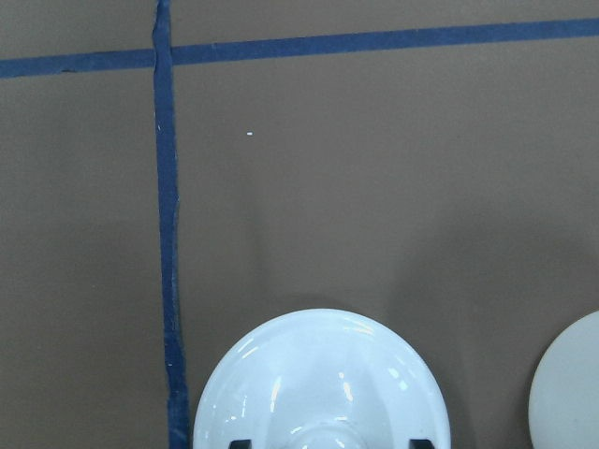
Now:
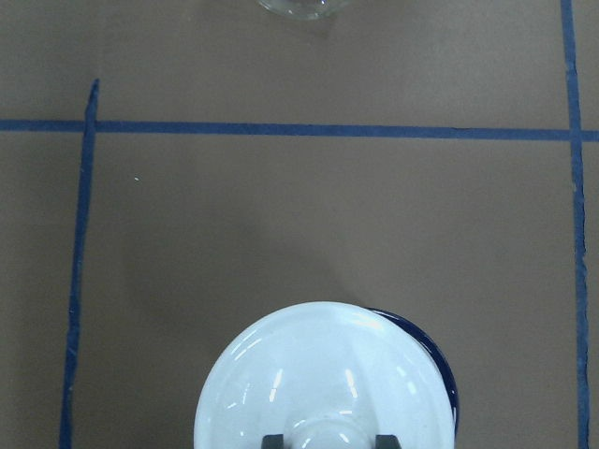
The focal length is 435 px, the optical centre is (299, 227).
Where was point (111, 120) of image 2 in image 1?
[197, 43]
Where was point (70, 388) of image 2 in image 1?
out of view
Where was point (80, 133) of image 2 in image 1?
[150, 68]
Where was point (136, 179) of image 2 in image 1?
[247, 131]
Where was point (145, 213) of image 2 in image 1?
[268, 185]
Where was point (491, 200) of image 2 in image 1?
out of view
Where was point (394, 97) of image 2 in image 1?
out of view
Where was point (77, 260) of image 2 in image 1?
[165, 272]
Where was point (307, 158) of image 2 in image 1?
[516, 73]
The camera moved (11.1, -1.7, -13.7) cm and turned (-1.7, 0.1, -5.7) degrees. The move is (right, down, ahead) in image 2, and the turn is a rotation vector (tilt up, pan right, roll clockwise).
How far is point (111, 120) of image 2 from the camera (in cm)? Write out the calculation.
In image 1: (197, 43)
Lens distortion: small
With the camera's turn undone = (197, 43) rotated by (1.7, -0.1, 5.7) degrees = (215, 18)
Parallax in x = 215 - 111 = 104 px
Pixels from centre = 215 - 299 = -84 px
Depth = (focal length * move right - pixels from centre * move ahead) / parallax = (435 * 11.1 - (-84) * (-13.7)) / 104 = (4828.5 - 1150.8) / 104 = 3677.7 / 104 = 35.4 cm
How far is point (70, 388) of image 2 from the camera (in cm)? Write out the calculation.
In image 1: out of view, so can't triangulate
Estimated depth ~ 33.7 cm
